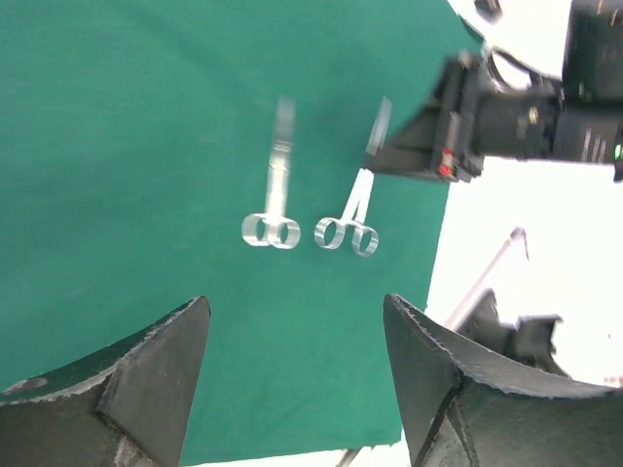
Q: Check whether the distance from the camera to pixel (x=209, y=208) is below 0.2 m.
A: no
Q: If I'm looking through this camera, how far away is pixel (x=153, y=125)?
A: 0.264 m
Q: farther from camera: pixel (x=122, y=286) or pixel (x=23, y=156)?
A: pixel (x=122, y=286)
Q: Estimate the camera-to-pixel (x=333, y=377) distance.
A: 0.404 m
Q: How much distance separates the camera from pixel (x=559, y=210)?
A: 0.724 m
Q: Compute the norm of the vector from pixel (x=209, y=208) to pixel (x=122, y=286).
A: 0.084 m
